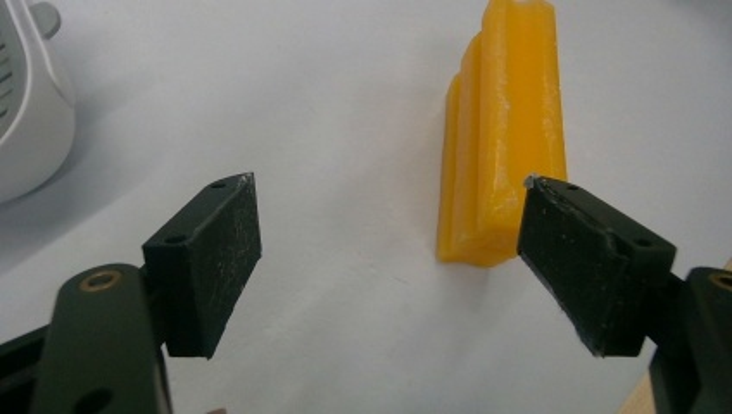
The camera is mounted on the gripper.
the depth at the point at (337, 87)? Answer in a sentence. The depth is 22.0 cm.
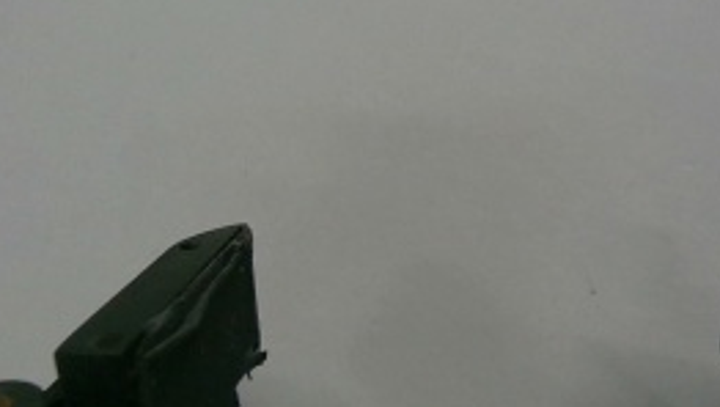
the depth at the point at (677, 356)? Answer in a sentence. The depth is 11.2 cm.
